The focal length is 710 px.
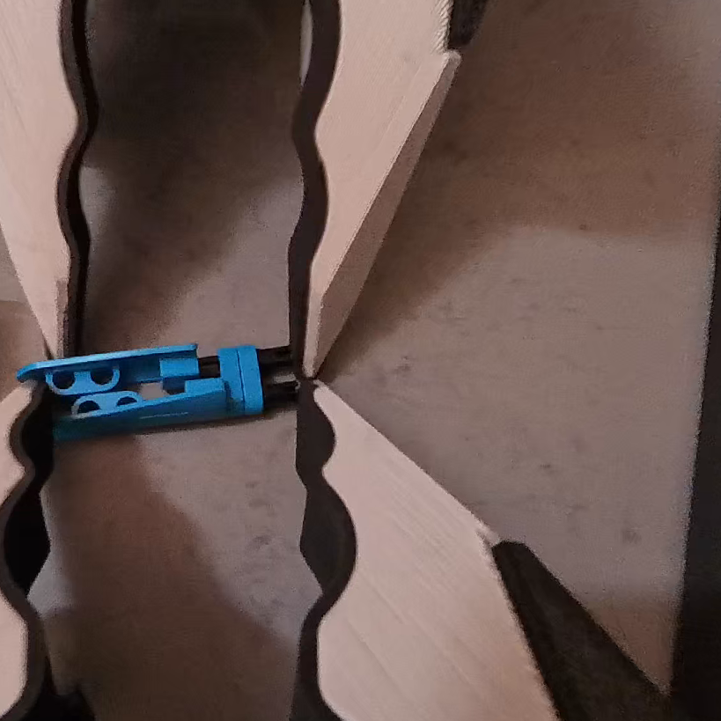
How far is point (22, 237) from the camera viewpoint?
0.409 feet

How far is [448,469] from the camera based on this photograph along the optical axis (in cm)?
16.0

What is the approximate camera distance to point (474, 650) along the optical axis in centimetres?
7.9

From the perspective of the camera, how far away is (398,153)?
0.134 m

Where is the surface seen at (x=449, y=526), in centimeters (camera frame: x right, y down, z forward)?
(1.1, 2.3, 9.9)

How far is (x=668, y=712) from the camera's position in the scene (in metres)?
0.077

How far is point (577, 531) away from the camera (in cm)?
16.2

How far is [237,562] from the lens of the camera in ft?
0.464

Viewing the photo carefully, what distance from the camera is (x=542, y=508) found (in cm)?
16.2

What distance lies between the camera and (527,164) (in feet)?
0.636
